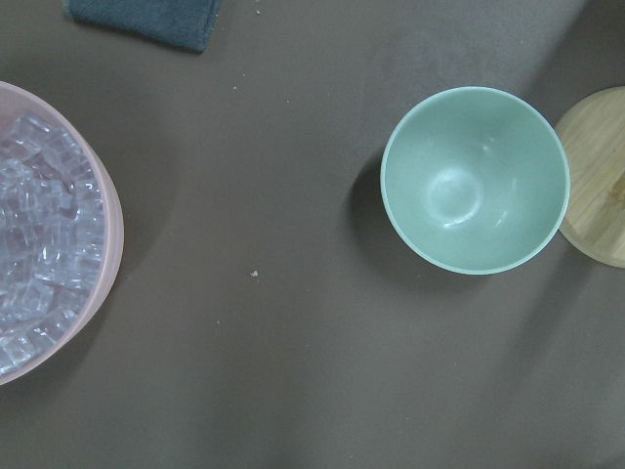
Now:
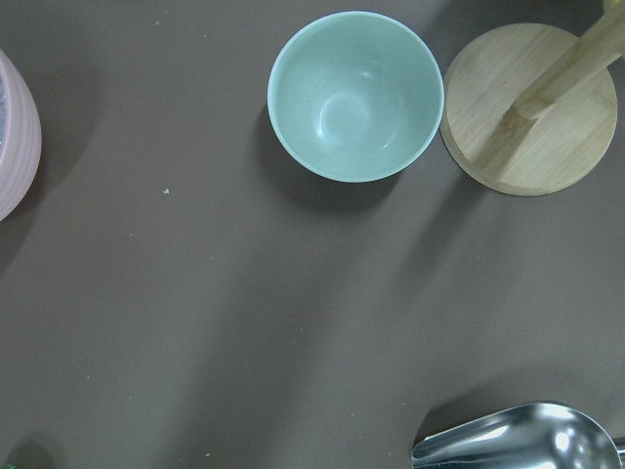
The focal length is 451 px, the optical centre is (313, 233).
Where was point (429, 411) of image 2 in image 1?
out of view
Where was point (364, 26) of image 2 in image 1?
[479, 101]
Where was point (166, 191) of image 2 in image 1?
[254, 273]
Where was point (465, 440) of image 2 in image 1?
out of view
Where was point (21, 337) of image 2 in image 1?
[102, 438]
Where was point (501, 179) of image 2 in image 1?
[613, 254]
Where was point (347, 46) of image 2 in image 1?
[456, 119]
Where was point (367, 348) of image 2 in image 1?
[478, 436]
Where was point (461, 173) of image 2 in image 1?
[569, 247]
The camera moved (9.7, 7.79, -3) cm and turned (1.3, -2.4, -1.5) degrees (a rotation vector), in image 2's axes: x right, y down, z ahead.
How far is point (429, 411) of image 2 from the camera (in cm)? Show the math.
Match in image 1: out of view, so can't triangulate
Depth by eye ≈ 37.8 cm
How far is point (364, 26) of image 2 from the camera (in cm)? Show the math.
Match in image 1: (479, 101)
Lens distortion: small
With the camera's turn undone = (479, 101) rotated by (-1.3, 2.4, 1.5) degrees = (503, 115)
Disparity in x = 503 − 364 = 139 px
Pixels from centre = 503 − 313 = 190 px
Depth = (focal length × move right − pixels from centre × move ahead) / disparity = (451 × 9.7 − 190 × (-3)) / 139 = (4374.7 − (-570)) / 139 = 4944.7 / 139 = 35.6 cm
